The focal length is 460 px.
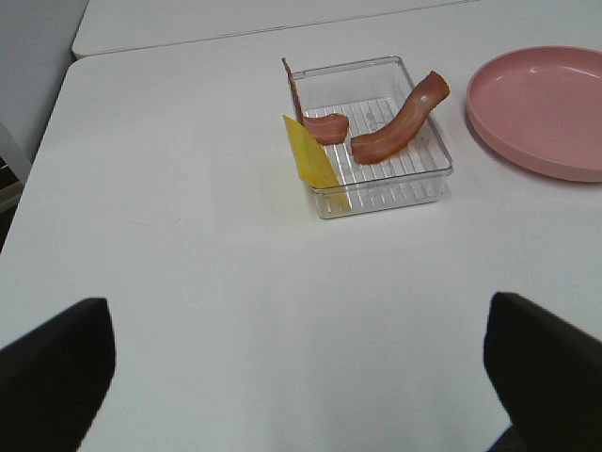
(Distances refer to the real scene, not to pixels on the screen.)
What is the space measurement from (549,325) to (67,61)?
76.0cm

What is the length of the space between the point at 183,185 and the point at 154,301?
139mm

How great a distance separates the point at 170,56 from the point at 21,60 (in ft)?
0.612

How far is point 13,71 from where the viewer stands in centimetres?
55.7

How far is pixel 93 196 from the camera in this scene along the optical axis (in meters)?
0.504

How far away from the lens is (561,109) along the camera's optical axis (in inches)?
20.59

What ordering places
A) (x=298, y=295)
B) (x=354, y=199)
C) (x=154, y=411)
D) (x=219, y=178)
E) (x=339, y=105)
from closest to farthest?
(x=154, y=411) < (x=298, y=295) < (x=354, y=199) < (x=219, y=178) < (x=339, y=105)

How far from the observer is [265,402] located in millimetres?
348

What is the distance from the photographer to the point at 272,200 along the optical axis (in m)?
0.479

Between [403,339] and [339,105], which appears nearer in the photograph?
[403,339]

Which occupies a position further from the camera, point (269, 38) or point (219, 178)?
point (269, 38)

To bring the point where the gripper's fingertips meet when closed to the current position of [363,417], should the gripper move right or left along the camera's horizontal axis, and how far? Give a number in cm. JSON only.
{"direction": "right", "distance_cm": 4.6}

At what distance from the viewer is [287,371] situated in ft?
1.188

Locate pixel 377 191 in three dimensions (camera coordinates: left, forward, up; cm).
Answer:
(-7.5, 44.1, 1.3)

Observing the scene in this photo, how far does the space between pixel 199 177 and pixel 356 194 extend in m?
0.179

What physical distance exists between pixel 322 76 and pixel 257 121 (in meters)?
0.094

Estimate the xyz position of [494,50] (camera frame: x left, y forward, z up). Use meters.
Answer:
(-0.255, 0.613, 0.203)

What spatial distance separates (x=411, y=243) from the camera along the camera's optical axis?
430 millimetres

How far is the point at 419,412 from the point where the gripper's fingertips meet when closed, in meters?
0.258

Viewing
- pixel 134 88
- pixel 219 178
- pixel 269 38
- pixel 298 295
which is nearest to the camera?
pixel 298 295

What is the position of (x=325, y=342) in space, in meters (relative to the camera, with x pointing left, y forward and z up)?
(-0.022, 0.375, -0.110)

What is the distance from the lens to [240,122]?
0.564m

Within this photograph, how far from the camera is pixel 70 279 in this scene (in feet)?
1.431

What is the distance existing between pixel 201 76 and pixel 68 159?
0.664 feet

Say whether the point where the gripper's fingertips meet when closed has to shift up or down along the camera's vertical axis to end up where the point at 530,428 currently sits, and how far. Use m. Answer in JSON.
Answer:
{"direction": "down", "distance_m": 0.017}

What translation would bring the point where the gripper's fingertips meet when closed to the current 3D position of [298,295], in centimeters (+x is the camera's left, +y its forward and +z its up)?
(0.0, 28.4, -4.7)

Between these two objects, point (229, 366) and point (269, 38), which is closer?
point (229, 366)
